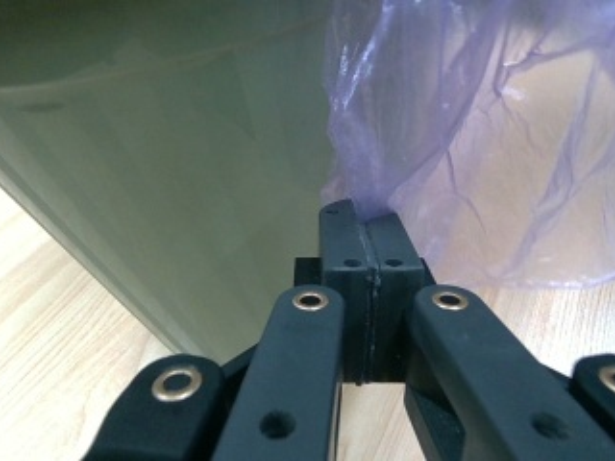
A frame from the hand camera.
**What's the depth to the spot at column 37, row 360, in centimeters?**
24.9 centimeters.

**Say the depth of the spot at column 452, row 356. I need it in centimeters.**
6.1 centimeters.

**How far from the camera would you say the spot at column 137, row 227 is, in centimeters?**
13.9 centimeters.

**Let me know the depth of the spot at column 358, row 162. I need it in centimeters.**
10.9 centimeters.

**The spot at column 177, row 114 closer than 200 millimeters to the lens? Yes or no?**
Yes.

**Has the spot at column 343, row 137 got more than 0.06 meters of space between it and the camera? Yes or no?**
Yes.

